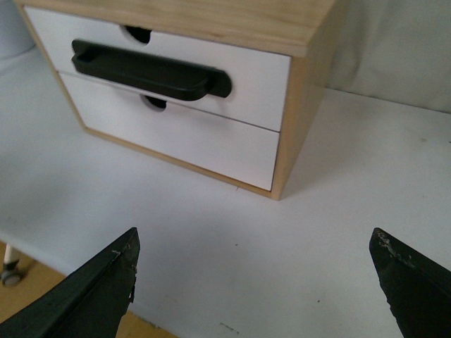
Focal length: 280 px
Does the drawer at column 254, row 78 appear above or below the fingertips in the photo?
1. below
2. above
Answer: 2.
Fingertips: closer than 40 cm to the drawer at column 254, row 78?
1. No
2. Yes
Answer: 2.
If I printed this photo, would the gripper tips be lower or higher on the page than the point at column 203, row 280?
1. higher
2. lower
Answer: 1.
